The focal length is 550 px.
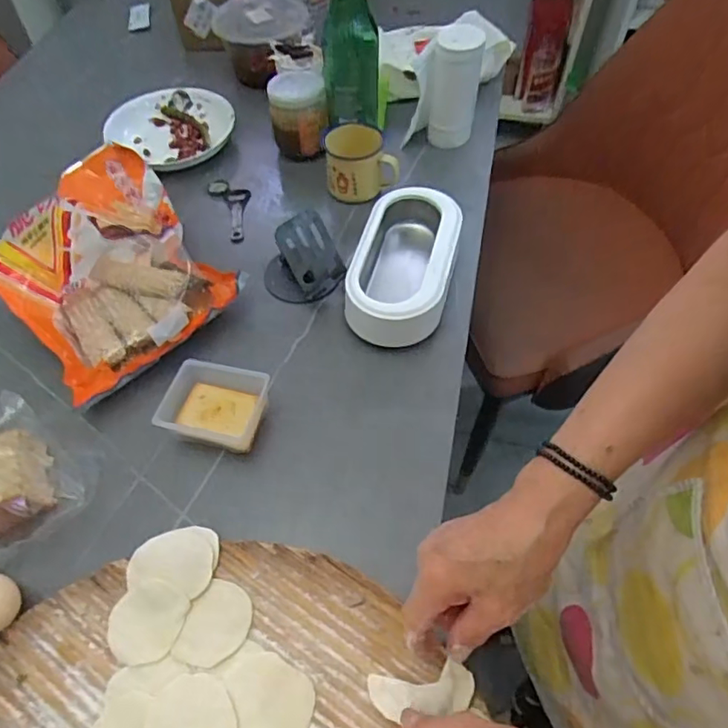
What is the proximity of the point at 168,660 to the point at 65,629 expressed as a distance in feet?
0.293

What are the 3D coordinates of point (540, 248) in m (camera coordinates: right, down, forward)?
(0.322, -0.210, 1.038)

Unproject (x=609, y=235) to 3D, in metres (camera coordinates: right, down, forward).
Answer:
(0.456, -0.238, 1.063)

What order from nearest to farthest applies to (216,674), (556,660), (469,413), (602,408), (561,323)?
(602,408) < (216,674) < (556,660) < (561,323) < (469,413)

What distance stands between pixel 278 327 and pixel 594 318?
2.040ft

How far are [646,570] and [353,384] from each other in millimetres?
303

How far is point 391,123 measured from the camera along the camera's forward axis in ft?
2.926

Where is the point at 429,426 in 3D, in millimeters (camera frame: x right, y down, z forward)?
(64, 62, 540)

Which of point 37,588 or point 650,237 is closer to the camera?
point 37,588

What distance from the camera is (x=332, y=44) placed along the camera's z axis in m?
0.660

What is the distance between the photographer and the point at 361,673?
390 millimetres

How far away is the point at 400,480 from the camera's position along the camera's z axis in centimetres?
50.9

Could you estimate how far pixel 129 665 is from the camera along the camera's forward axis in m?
0.391

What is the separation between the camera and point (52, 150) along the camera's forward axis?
0.822 meters

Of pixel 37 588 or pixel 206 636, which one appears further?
pixel 37 588

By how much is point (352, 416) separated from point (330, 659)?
22.1 centimetres

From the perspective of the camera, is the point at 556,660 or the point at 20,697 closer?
the point at 20,697

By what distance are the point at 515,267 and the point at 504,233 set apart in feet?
0.223

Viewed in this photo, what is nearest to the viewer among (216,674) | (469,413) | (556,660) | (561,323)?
(216,674)

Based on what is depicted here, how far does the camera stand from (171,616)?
15.96 inches

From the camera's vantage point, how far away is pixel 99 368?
0.532m

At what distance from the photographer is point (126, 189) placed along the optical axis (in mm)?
635

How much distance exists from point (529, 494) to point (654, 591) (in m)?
0.105
